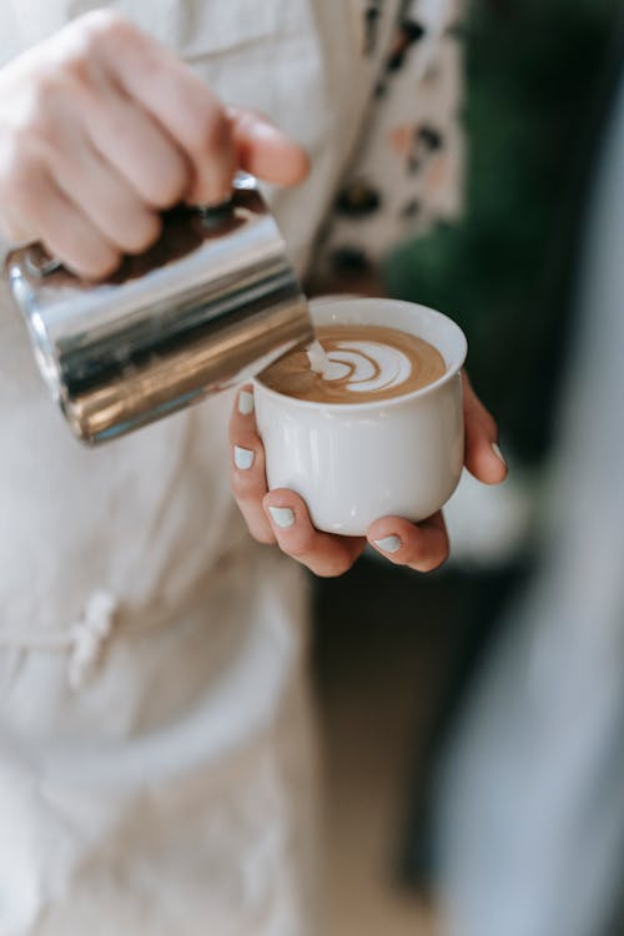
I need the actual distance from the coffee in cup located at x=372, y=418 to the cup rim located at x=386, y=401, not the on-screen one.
9 millimeters
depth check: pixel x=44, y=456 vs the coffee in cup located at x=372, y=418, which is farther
Pixel x=44, y=456
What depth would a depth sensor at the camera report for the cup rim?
647 millimeters
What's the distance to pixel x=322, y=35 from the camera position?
876 millimeters
